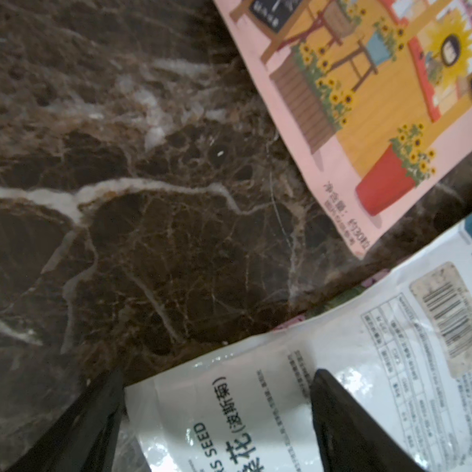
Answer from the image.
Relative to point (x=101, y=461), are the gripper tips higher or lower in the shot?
The gripper tips are higher in the shot.

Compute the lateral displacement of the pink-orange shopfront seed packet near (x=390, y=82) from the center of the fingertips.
7.0 cm right, approximately.

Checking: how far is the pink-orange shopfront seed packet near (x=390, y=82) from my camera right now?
I'd say 10.4 cm.

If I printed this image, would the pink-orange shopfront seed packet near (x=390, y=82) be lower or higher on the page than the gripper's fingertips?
The pink-orange shopfront seed packet near (x=390, y=82) is higher in the image.

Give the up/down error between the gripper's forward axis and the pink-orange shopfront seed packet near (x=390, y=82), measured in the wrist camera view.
Around 9.1 cm up, I think.

